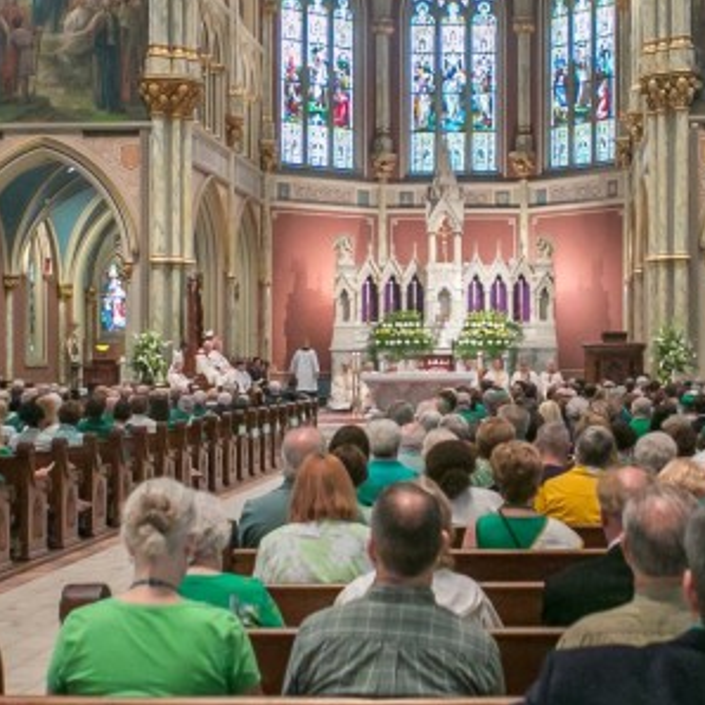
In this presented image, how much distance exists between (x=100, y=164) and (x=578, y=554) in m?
26.9

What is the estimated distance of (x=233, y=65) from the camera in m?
41.7

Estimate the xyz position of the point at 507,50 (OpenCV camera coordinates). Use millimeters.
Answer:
(4594, -8944, 49712)

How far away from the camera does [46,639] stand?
10.4 metres

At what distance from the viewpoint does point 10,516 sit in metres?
13.7

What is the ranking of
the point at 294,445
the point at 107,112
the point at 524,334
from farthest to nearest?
1. the point at 524,334
2. the point at 107,112
3. the point at 294,445

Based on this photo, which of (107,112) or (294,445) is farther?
(107,112)

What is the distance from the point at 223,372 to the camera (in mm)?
32524

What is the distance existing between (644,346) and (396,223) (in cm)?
1678

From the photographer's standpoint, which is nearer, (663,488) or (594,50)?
(663,488)

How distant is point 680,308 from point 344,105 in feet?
64.3

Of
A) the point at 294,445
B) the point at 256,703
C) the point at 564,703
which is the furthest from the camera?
the point at 294,445

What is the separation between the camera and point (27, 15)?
3272 centimetres

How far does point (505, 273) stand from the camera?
44.0 m

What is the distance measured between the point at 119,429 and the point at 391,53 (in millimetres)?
34854

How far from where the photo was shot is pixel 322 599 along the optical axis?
20.4 feet

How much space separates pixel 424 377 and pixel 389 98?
60.6 ft

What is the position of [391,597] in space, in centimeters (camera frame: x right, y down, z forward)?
(10, 61, 425)

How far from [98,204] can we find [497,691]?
41.5m

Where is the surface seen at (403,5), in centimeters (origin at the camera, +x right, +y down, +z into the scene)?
(152, -1036, 5001)

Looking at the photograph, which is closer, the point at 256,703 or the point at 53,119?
the point at 256,703

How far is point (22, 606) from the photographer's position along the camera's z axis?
456 inches

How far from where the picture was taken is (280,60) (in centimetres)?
4782
